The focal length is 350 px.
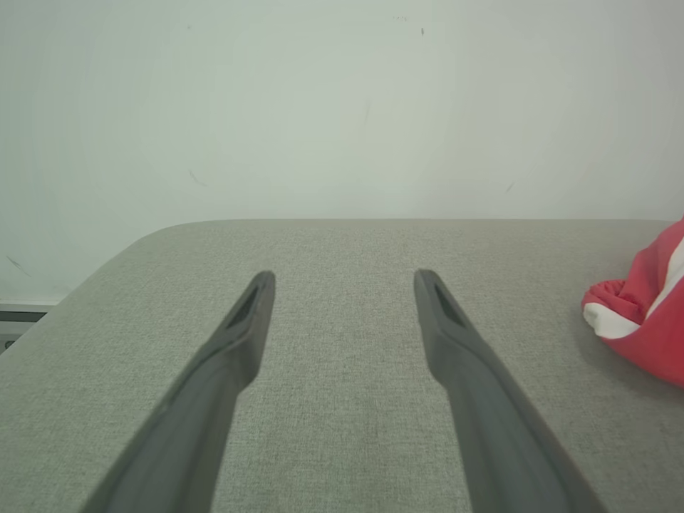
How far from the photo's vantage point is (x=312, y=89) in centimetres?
59.5

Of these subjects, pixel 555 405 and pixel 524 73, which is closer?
pixel 555 405

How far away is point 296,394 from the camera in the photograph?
232 mm

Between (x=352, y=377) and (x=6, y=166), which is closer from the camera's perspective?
(x=352, y=377)

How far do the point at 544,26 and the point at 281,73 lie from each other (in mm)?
424

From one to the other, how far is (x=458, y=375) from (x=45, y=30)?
83.4 cm

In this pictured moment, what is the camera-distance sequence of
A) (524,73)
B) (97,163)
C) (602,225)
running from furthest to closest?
(97,163) > (524,73) > (602,225)

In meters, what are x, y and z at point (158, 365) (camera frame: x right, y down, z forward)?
(-0.141, 0.083, 0.258)

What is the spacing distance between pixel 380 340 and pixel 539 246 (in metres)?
0.25

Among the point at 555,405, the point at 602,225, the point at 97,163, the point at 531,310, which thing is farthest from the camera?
the point at 97,163

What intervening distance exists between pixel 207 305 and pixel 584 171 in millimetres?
683

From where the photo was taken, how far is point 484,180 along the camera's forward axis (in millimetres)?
650

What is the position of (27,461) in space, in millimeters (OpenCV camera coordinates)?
(-194, 126, 196)

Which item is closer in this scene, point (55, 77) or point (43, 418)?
point (43, 418)

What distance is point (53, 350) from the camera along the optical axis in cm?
28.4

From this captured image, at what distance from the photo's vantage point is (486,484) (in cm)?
6.3

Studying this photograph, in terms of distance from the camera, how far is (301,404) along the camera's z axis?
22.6 cm

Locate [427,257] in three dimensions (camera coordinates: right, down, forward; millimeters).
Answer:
(92, 1, 376)

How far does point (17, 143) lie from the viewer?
652 millimetres

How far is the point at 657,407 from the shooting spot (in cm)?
21.6

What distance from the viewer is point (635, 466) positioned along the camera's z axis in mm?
189

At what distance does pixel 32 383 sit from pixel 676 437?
451mm

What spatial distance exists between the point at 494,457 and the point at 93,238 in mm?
876
